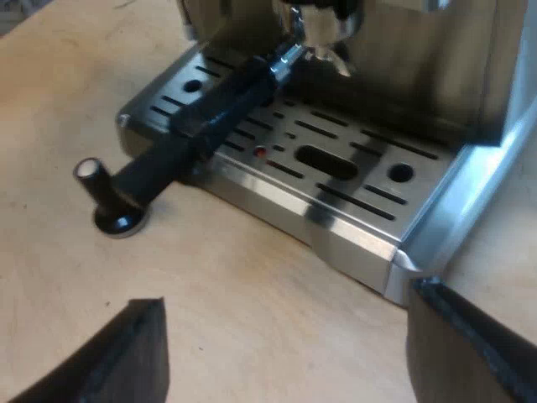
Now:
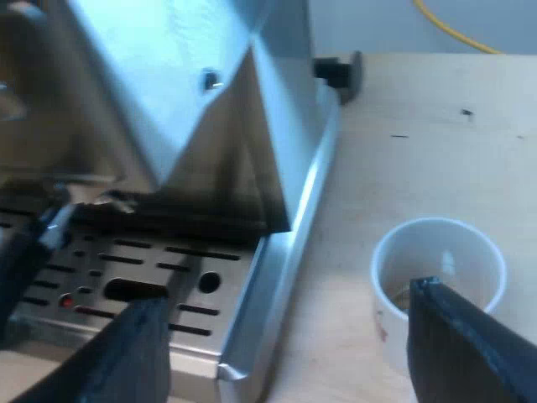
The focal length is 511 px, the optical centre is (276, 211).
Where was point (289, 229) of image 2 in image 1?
[499, 144]
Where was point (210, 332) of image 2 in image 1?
[393, 218]
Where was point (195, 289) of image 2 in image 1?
[384, 174]
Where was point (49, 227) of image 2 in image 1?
[281, 60]
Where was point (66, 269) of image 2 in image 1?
[264, 126]
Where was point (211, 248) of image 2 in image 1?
[408, 141]
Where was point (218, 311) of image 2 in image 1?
[405, 201]
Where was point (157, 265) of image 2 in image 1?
[350, 144]
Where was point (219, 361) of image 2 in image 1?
[398, 247]
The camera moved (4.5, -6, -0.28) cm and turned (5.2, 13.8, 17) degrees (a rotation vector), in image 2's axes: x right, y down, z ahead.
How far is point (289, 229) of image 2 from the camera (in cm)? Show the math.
Match in image 1: (499, 144)
Lens distortion: small
Corrected for the turn = (499, 144) rotated by (-5.2, -13.8, -17) degrees = (344, 153)
Shift in y = 153 - 229 = -76 px
Pixels from centre = 153 - 211 = -58 px
Depth = (focal length * move down - pixels from centre * move ahead) / shift = (511 * (-6) - (-58) * (-0.28)) / (-76) = (-3066 - 16.24) / (-76) = -3082.24 / (-76) = 40.6 cm
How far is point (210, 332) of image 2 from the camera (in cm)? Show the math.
Match in image 1: (393, 218)
Lens distortion: small
Corrected for the turn = (393, 218) rotated by (-5.2, -13.8, -17) degrees = (274, 247)
Shift in y = 247 - 332 = -85 px
Pixels from centre = 247 - 211 = 36 px
Depth = (focal length * move down - pixels from centre * move ahead) / shift = (511 * (-6) - 36 * (-0.28)) / (-85) = (-3066 - (-10.08)) / (-85) = -3055.92 / (-85) = 36.0 cm
